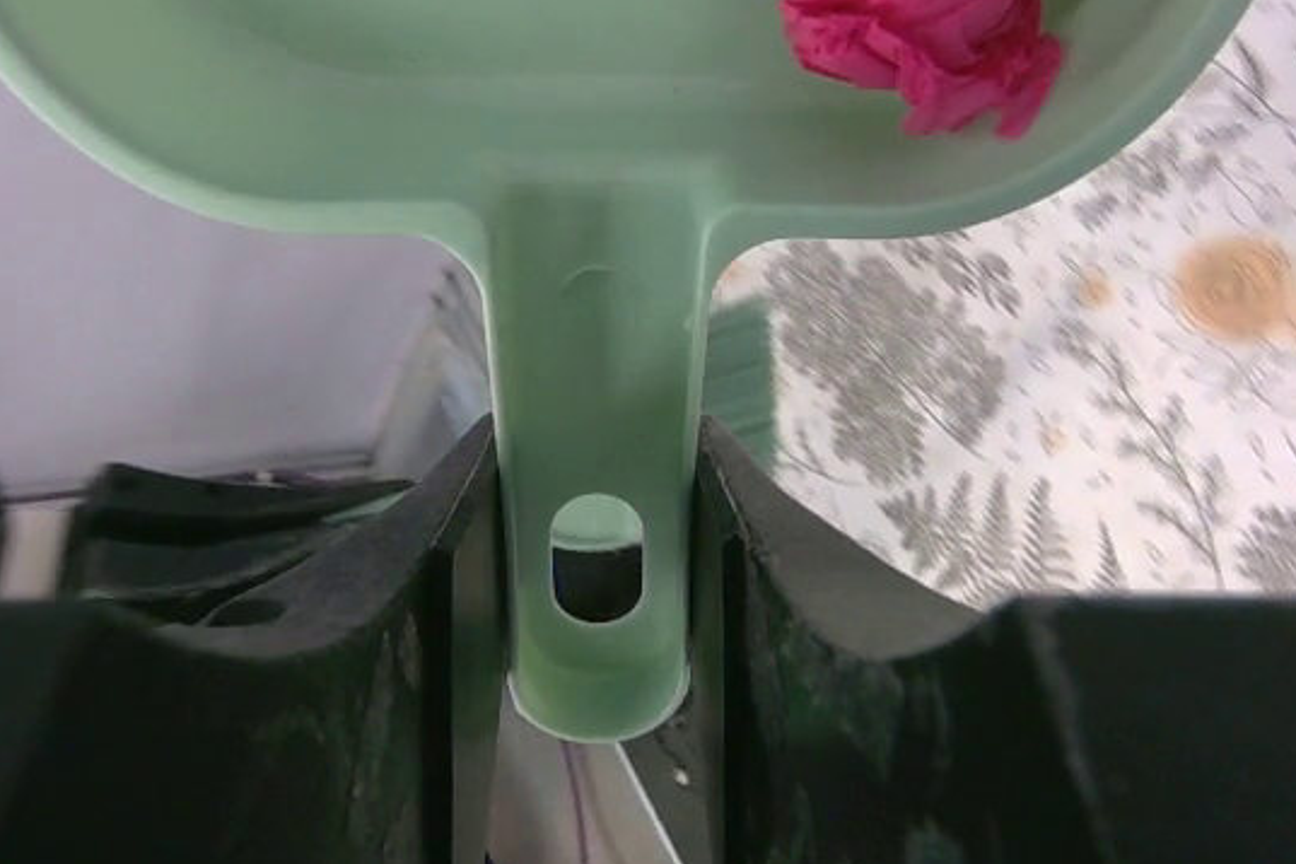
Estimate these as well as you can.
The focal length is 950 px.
Jaw opening for the dustpan handle in inches? Tell me briefly. Answer: The dustpan handle: about 1.0 inches.
